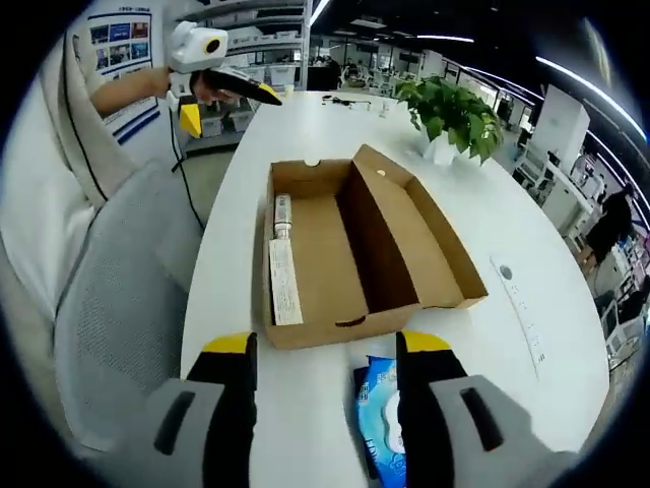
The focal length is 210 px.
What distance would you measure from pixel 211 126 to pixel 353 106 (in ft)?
6.466

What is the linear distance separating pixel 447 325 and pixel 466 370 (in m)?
0.080

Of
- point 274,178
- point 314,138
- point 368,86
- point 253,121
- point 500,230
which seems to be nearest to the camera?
point 274,178

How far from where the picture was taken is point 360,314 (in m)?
0.274

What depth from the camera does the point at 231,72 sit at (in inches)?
8.97

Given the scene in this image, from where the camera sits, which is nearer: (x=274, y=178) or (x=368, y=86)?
(x=274, y=178)

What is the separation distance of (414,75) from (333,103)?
18.855 feet

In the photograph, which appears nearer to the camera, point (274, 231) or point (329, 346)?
point (329, 346)

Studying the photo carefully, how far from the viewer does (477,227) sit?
0.423 m

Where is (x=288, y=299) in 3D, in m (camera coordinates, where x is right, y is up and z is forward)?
(-0.039, -0.063, 0.218)

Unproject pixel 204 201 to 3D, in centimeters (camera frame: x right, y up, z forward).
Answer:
(-105.4, 33.4, 163.2)

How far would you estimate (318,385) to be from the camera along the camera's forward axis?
0.687 feet

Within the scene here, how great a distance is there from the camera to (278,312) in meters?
0.206

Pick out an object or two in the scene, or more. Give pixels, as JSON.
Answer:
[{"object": "grey mesh chair", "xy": [122, 305]}]

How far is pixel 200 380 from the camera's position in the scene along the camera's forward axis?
0.056m

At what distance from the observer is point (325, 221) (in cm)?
38.7

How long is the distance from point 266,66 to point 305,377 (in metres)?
2.559

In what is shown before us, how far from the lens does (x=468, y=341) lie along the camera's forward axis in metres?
0.245
